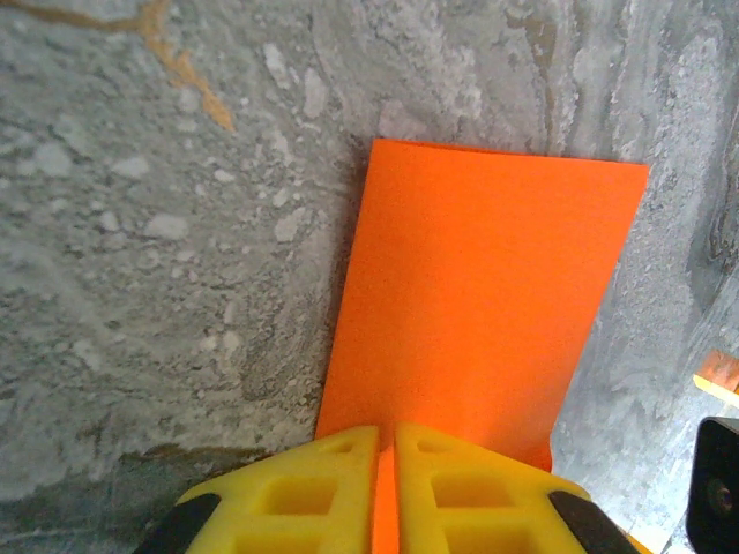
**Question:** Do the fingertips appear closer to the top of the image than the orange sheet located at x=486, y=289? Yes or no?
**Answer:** No.

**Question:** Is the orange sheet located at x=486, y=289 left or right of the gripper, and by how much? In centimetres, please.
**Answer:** Close to 2.2cm right.

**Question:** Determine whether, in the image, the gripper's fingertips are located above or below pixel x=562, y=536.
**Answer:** The gripper's fingertips appear above pixel x=562, y=536 in the image.

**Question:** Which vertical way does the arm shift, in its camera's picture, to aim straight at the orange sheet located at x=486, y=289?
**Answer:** Should be up.

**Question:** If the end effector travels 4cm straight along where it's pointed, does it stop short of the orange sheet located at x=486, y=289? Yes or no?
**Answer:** no

